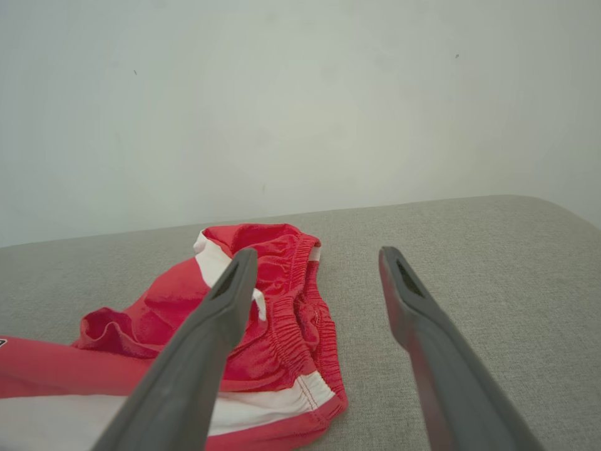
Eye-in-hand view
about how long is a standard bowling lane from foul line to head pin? about 18 metres (60 feet)
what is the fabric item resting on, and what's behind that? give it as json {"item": "crumpled fabric", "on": "grey surface", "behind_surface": "pale wall"}
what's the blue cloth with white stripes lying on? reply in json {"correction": "the cloth with white stripes is red, not blue", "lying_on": "a flat grey surface"}
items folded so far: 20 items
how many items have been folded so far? 20 items have been folded so far.
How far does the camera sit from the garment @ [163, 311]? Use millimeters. It's roughly 237 millimetres from the lens.
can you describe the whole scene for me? a crumpled red and white piece of clothing lies on the left side of a plain grey surface, with a bare pale wall behind it. two dark gripper fingers reach in from the bottom of the view. the right side of the surface looks empty.
